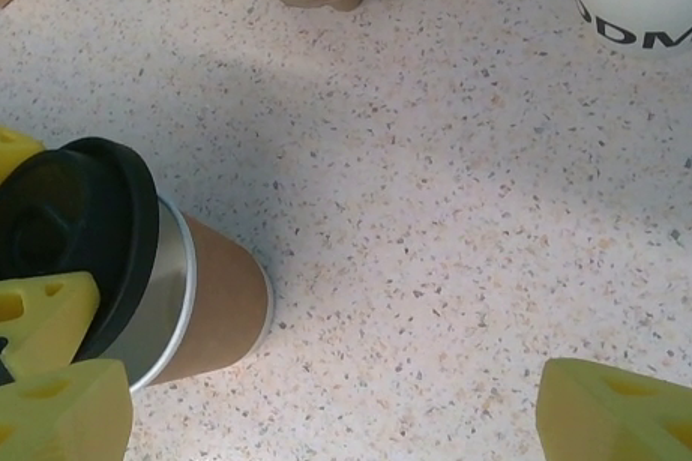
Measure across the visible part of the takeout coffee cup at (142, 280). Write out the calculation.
Actual size ≈ 13.2 cm
Opposite edges: (1, 184), (248, 353)
Size in pixels = √((248 - 1)² + (353 - 184)²) = 299 px
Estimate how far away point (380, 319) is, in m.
0.277
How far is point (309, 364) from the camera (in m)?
0.284
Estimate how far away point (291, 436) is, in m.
0.277
